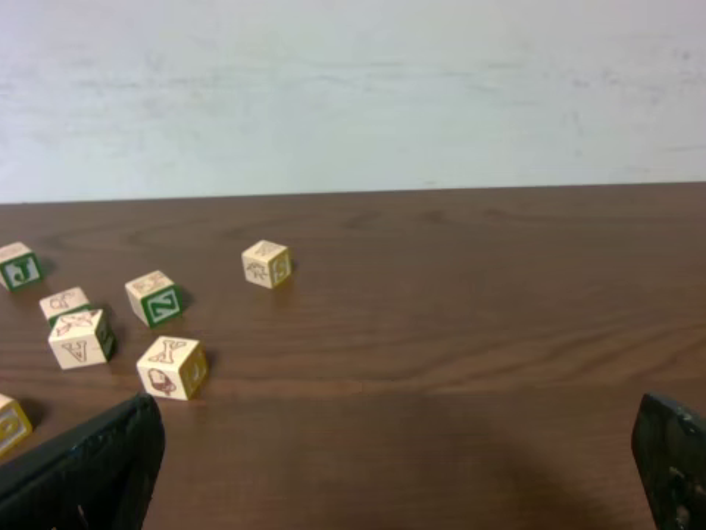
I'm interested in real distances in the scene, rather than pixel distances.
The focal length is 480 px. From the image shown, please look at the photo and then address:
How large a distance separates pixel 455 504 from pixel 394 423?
0.063 meters

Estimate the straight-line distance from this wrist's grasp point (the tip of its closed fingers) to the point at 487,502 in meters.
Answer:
0.195

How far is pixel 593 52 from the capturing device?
537 millimetres

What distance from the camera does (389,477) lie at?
0.887 feet

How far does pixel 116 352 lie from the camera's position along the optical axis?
1.232 ft

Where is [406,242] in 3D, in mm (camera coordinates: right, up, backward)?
(57, 24, -502)

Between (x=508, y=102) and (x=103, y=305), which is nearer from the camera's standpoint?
(x=103, y=305)

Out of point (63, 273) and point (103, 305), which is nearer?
point (103, 305)

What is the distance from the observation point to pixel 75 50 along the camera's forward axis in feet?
1.773

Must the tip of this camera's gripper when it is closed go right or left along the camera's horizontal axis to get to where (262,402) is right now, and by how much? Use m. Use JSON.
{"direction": "left", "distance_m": 0.067}

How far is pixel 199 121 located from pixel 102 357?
31.9 centimetres

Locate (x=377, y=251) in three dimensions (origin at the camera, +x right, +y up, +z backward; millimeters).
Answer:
(26, 14, -489)

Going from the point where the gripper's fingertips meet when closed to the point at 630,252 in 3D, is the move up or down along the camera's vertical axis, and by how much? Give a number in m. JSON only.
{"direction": "up", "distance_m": 0.047}

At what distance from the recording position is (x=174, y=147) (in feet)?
1.946

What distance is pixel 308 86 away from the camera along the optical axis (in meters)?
0.555

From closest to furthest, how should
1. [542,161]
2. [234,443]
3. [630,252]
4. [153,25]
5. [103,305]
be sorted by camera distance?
[234,443], [103,305], [630,252], [153,25], [542,161]

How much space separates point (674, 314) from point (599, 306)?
0.060 metres

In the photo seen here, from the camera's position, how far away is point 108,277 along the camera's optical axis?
468 millimetres

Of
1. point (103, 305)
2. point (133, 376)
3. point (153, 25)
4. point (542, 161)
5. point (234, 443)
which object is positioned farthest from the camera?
point (542, 161)

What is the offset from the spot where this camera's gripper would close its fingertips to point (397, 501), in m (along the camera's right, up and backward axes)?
(0.017, -0.094, -0.163)

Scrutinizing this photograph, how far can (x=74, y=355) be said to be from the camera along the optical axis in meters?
0.355

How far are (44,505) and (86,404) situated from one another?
0.303m

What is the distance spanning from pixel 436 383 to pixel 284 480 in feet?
0.387

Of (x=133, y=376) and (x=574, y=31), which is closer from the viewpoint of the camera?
(x=133, y=376)

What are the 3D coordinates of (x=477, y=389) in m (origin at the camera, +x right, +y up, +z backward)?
(0.086, -0.085, -0.322)

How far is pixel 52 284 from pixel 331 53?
36.9 cm

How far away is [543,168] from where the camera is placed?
60.6cm
